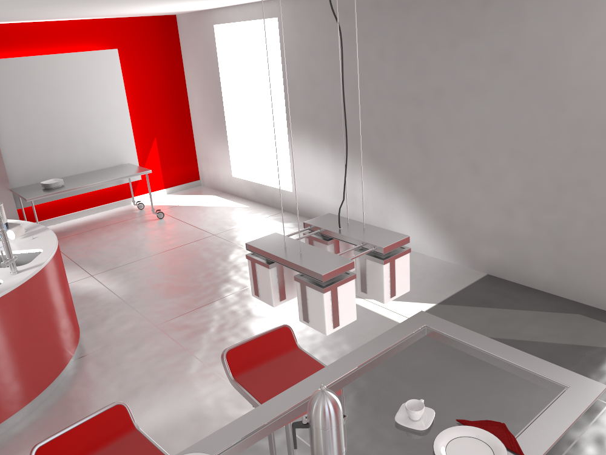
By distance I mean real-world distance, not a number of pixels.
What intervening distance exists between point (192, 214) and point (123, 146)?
1.40 meters

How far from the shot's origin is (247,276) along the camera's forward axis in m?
5.33

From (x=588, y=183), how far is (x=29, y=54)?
21.3 feet

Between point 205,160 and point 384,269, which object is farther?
point 205,160

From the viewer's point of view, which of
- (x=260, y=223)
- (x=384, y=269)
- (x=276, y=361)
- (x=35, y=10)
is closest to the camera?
(x=384, y=269)

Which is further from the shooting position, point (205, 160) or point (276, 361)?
point (205, 160)

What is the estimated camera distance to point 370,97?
5466 mm

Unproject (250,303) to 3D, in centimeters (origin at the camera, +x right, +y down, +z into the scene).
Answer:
(-47, 67, 479)

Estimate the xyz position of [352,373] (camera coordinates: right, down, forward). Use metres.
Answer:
(0.19, 0.55, 2.05)

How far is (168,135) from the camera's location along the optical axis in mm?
8215

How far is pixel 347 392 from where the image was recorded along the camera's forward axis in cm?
195

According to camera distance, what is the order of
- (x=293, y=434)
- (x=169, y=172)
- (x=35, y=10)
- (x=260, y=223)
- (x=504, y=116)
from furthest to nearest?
(x=169, y=172)
(x=260, y=223)
(x=35, y=10)
(x=504, y=116)
(x=293, y=434)

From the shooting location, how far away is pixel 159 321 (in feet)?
15.1

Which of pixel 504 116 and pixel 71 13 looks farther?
pixel 71 13

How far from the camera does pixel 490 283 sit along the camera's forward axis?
480 centimetres

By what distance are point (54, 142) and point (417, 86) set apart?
4669 mm

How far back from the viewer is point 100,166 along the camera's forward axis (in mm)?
7344

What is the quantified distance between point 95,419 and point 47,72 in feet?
18.9

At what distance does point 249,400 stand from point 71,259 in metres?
4.45

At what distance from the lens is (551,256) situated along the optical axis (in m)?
4.45

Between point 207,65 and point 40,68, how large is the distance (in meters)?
2.16

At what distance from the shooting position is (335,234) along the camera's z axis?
1432 mm

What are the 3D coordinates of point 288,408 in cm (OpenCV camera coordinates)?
(-5, 63, 189)
